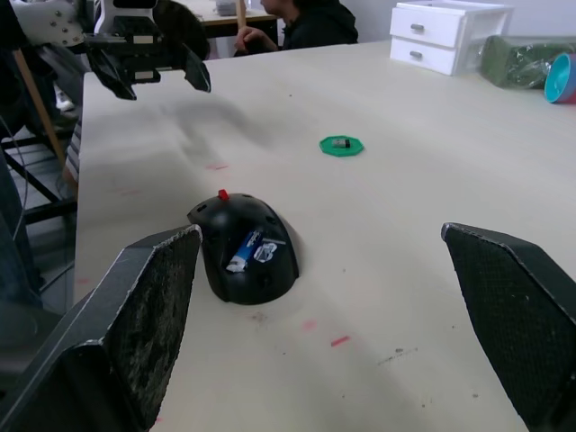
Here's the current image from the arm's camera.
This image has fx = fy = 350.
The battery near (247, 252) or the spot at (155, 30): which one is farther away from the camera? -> The spot at (155, 30) is further away.
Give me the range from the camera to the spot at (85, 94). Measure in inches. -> 23 in, roughly.
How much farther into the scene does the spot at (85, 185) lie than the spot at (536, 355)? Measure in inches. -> 11 in more distance.
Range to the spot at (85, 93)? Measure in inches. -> It's roughly 23 in from the lens.
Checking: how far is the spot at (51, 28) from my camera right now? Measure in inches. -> It's 14 in away.
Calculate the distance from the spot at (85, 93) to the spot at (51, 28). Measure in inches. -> Roughly 10 in.
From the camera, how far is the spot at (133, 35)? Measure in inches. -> About 13 in from the camera.
